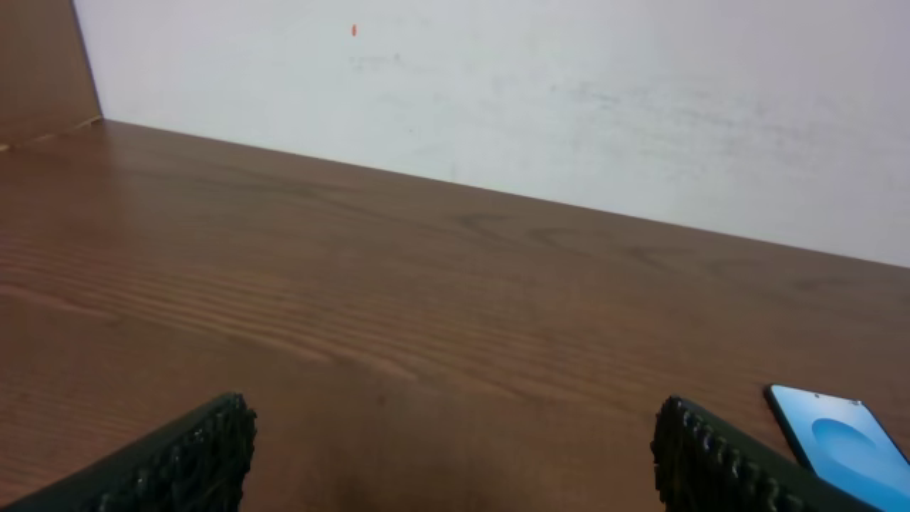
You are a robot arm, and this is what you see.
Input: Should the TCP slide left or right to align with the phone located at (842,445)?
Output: right
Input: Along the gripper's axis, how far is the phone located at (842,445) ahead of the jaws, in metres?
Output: 0.155
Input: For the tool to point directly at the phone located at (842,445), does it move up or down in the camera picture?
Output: down
